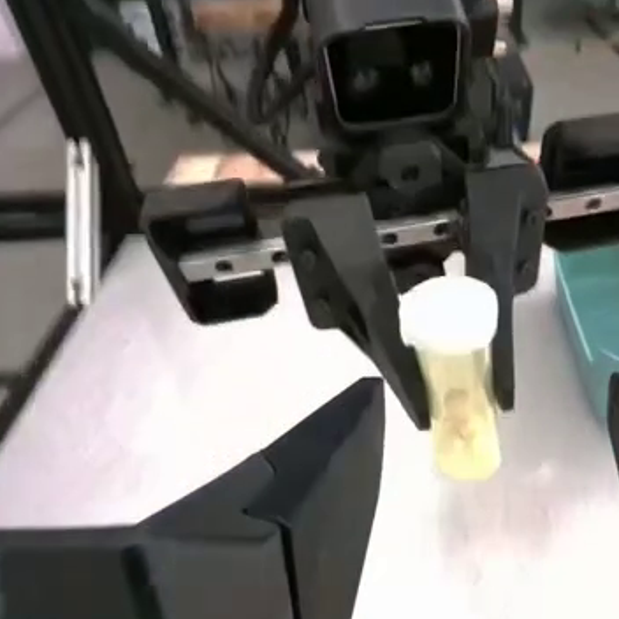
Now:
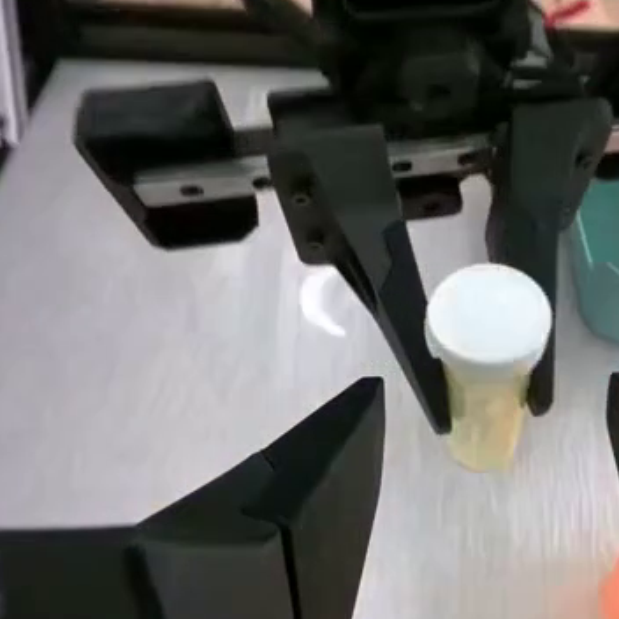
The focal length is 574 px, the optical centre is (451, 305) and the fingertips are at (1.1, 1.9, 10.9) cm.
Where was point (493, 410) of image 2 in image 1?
[466, 406]
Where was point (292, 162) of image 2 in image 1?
[300, 227]
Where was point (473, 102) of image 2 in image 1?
[439, 181]
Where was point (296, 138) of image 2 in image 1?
[302, 206]
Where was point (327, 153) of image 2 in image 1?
[326, 217]
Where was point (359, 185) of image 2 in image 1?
[351, 240]
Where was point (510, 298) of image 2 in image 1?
[468, 300]
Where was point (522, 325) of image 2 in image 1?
[477, 315]
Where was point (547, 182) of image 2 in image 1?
[498, 229]
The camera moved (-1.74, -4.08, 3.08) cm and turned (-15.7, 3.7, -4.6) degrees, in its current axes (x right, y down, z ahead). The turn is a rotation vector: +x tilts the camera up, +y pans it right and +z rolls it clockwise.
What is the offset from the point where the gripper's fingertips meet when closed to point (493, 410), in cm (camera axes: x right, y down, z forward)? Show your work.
Same point in image 1: (466, 406)
Lens distortion: small
Without the rotation = (466, 406) rotated by (15.7, -3.7, 4.6) degrees = (427, 247)
Disparity in y = 247 - 410 = -163 px
Pixels from centre = 247 - 305 = -58 px
Depth = (focal length * move down - pixels from centre * move ahead) / disparity = (574 * (-4.08) - (-58) * 3.08) / (-163) = (-2341.92 - (-178.64)) / (-163) = -2163.28 / (-163) = 13.3 cm
Right of the camera = (x - centre x) * depth / focal length = (493 - 451) * 13.3 / 574 = 1.0 cm
Down from the camera = (y - centre y) * depth / focal length = (410 - 305) * 13.3 / 574 = 2.4 cm
Offset = (right, down, depth) - fingertips = (1.0, 2.4, 13.3) - (1.1, 1.9, 10.9) = (-0.1, 0.5, 2.4) cm
Between the fingers? no
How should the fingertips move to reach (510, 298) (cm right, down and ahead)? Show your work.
Same point in image 1: (468, 300)
Lens distortion: small
Without the rotation = (468, 300) rotated by (15.7, -3.7, 4.6) degrees = (438, 138)
Disparity in y = 138 - 298 = -160 px
Pixels from centre = 138 - 305 = -167 px
Depth = (focal length * move down - pixels from centre * move ahead) / disparity = (574 * (-4.08) - (-167) * 3.08) / (-160) = (-2341.92 - (-514.36)) / (-160) = -1827.56 / (-160) = 11.4 cm
Right of the camera = (x - centre x) * depth / focal length = (510 - 451) * 11.4 / 574 = 1.2 cm
Down from the camera = (y - centre y) * depth / focal length = (298 - 305) * 11.4 / 574 = -0.1 cm
Offset = (right, down, depth) - fingertips = (1.2, -0.1, 11.4) - (1.1, 1.9, 10.9) = (0.1, -2.0, 0.5) cm
Between the fingers? maybe
